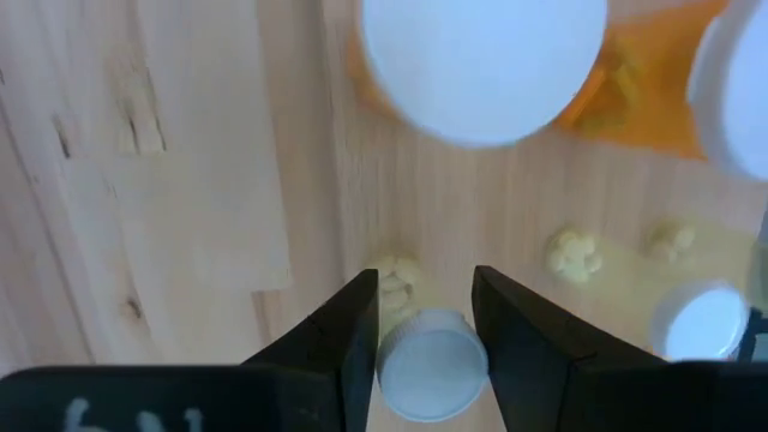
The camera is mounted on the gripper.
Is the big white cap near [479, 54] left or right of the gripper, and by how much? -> Right: 0.005 m.
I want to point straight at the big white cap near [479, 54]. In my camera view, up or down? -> Up.
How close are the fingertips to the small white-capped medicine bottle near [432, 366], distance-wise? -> 0.027 m.
